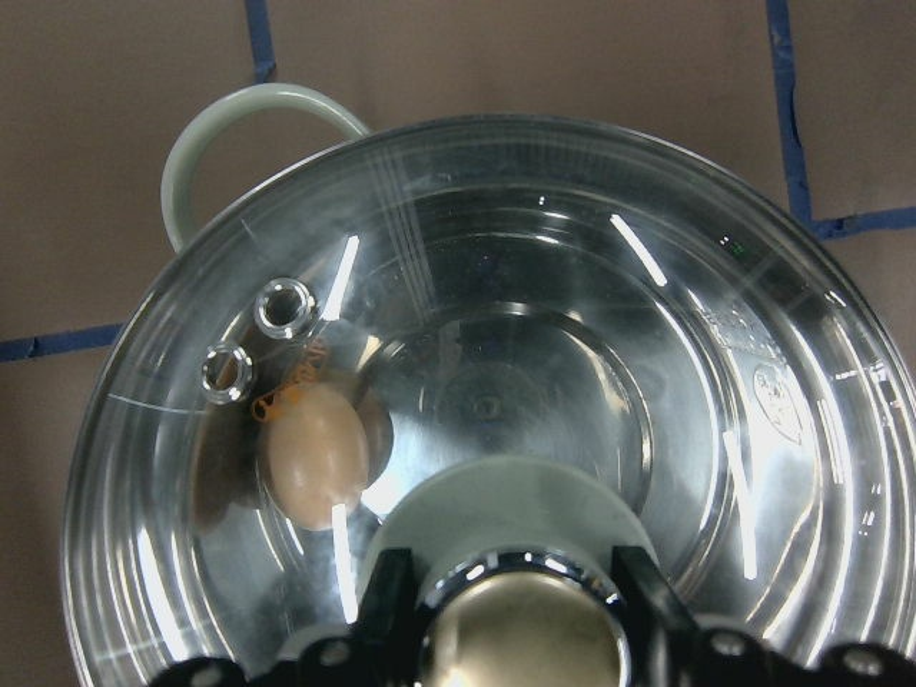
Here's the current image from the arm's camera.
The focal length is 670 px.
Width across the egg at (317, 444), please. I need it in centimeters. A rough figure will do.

4 centimeters

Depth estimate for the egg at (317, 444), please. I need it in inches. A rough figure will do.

10 inches

